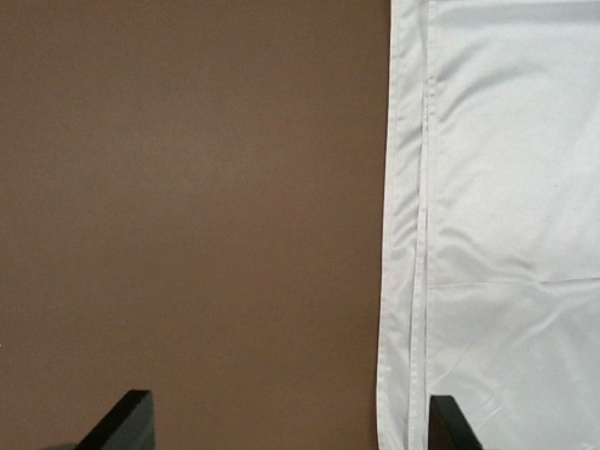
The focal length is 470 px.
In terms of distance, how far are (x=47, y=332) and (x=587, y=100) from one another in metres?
0.757

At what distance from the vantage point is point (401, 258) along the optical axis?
595 millimetres

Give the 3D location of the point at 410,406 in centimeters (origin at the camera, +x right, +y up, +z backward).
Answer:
(14.5, -23.9, -60.2)

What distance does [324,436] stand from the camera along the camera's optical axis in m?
0.617

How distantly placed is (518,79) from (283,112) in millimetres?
294

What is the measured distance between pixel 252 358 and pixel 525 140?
1.464 ft

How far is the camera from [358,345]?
1.991 feet

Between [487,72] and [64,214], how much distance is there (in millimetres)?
567

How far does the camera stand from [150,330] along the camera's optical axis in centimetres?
62.5

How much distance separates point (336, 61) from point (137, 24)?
0.832 feet

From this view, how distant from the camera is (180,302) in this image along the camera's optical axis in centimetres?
62.0

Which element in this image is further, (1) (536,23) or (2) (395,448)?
(2) (395,448)

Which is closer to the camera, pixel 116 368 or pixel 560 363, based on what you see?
pixel 560 363

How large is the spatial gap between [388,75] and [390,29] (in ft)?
0.182

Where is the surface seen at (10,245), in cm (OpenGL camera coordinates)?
(-38.1, -2.8, -63.1)

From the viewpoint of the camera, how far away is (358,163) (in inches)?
23.36

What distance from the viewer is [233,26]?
595 millimetres

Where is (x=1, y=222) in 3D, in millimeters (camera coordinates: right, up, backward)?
(-391, 3, -630)

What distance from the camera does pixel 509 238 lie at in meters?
0.583

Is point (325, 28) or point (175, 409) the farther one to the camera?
point (175, 409)

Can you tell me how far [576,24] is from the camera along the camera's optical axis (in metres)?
0.560
